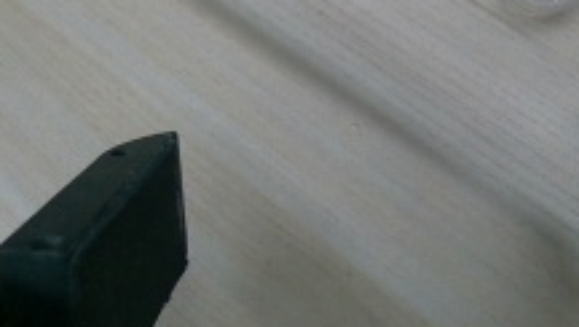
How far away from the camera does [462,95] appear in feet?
0.409

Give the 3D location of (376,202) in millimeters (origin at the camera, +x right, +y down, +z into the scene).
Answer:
(18, 8, 121)

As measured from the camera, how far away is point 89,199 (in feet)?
0.242

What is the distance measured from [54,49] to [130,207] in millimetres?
80

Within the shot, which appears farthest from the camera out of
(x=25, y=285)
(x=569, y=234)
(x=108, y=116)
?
(x=108, y=116)

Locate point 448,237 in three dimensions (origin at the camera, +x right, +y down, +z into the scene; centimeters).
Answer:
(3.3, 1.5, 11.8)

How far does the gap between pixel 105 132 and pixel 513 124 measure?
8.9cm

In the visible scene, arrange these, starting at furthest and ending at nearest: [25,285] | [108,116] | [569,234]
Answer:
[108,116]
[569,234]
[25,285]

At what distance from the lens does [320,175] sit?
125 millimetres

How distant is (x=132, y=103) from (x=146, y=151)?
0.052 metres

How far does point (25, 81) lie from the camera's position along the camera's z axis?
14.0cm

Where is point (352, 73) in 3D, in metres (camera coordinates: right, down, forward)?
(0.014, -0.020, 0.129)

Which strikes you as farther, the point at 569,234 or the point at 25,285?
the point at 569,234

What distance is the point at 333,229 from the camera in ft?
0.398

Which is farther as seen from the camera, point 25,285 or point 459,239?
point 459,239

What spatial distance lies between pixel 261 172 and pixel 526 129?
0.058 m

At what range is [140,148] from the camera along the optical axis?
0.088 m

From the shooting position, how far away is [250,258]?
0.122 m

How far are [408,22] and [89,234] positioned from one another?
9.0 cm

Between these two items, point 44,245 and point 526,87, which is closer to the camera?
point 44,245

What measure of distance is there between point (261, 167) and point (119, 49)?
1.76 inches

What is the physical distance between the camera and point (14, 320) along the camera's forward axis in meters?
0.067

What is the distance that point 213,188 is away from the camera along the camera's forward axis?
0.418ft
